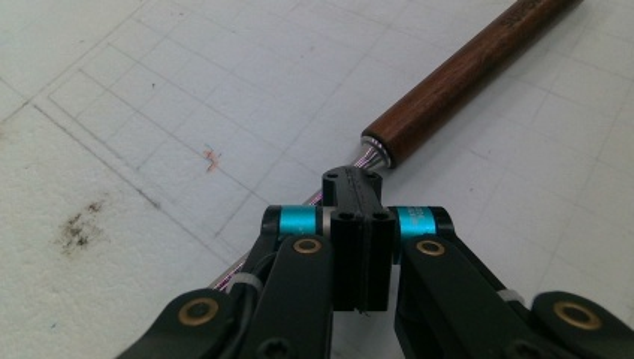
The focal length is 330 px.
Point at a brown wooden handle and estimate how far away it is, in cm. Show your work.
Pixel: (462, 74)
Edges: (455, 52), (481, 82)
Size in the image = √((481 − 455)² + (82 − 52)²) = 40 px
Actual size ≈ 1.6 cm
Distance from the camera = focal length × actual size ÷ size in the image = 330 × 1.6 ÷ 40 = 13.2 cm
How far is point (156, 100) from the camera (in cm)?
14.6
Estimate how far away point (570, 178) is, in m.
0.108
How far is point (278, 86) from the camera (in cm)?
14.1
